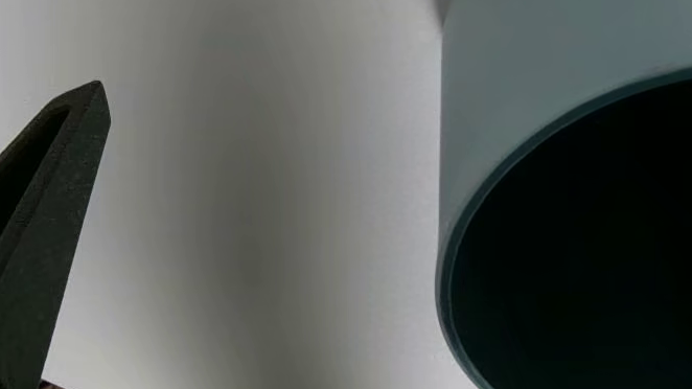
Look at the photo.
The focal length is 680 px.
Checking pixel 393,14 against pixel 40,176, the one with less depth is pixel 40,176.
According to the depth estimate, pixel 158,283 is 26.0 cm from the camera.
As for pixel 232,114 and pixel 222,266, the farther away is pixel 222,266.
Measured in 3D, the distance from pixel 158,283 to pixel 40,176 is 16.8 cm.
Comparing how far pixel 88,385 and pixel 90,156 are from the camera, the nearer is pixel 90,156.
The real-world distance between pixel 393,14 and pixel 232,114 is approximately 6.1 cm.
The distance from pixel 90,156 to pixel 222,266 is 13.6 cm.
